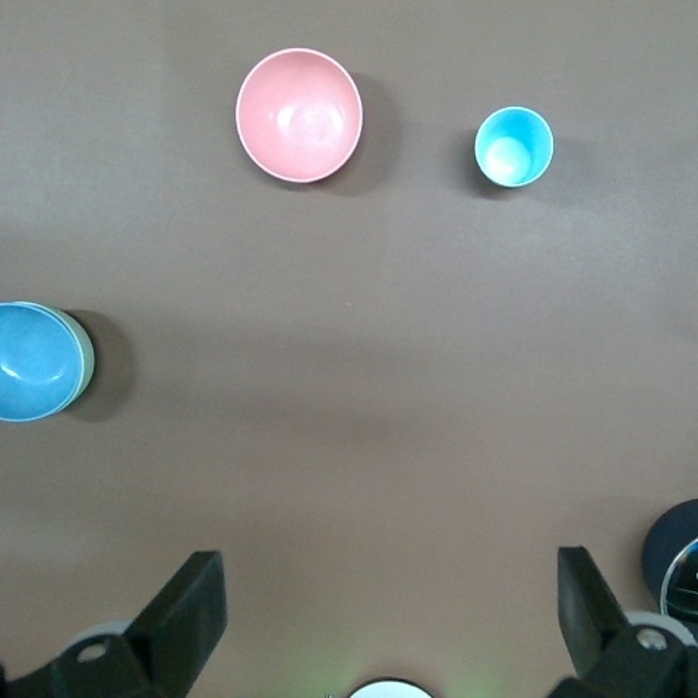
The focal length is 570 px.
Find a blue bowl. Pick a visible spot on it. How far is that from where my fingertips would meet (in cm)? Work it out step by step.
Where the fingertips would meet: at (393, 555), depth ≈ 16.4 cm
Blue bowl: at (25, 353), depth ≈ 66.1 cm
Forward = object depth − fingertip depth = 66.1 − 16.4 = 49.7 cm
Right of the fingertips ≈ -46.6 cm
Down from the fingertips ≈ -5.5 cm
Total distance = √(forward² + right² + down²) = √(49.7² + (-46.6)² + (-5.5)²) = 68.4 cm
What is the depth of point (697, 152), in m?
0.625
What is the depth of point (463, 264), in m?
0.657
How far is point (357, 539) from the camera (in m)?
0.713
